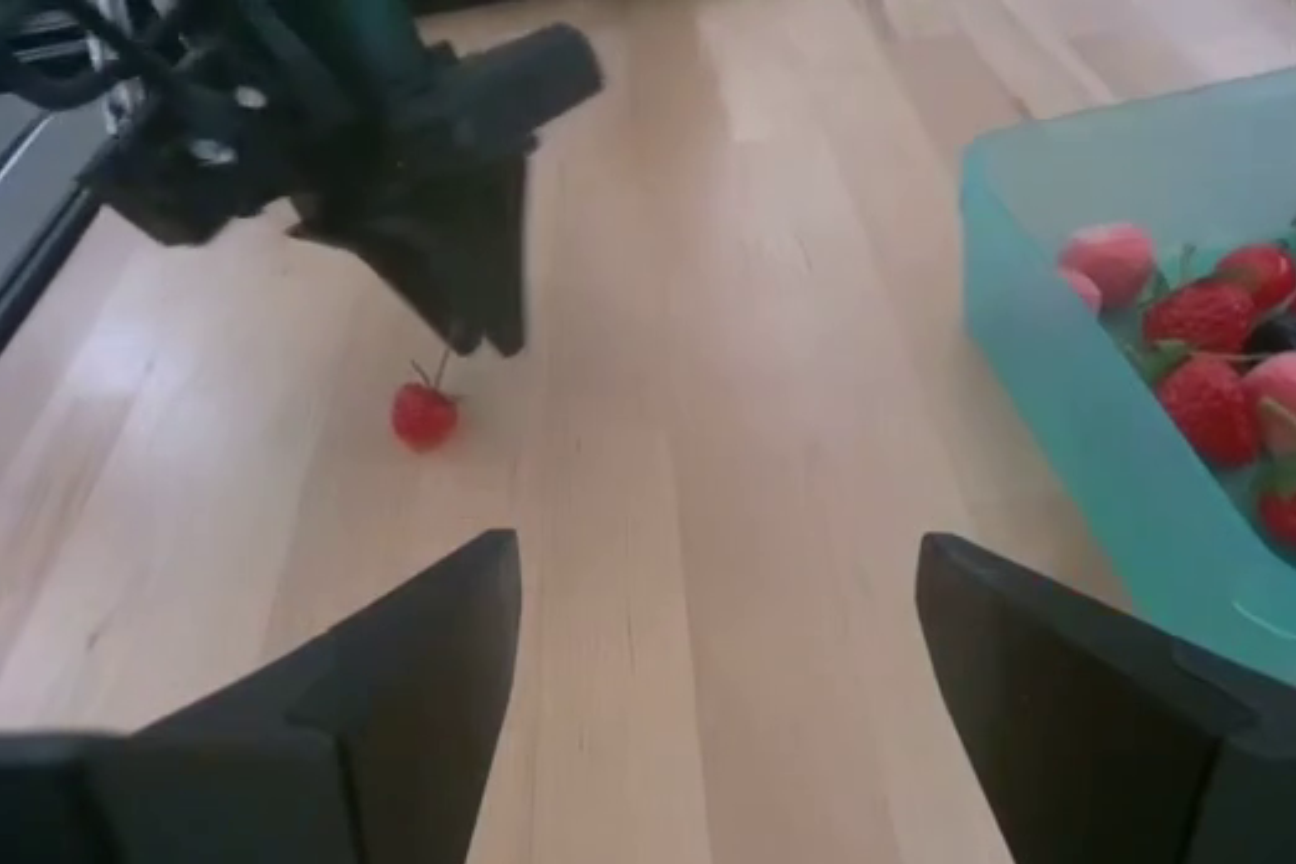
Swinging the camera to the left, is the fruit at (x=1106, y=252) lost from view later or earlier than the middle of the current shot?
Earlier.
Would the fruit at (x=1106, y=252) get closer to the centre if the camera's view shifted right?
Yes.
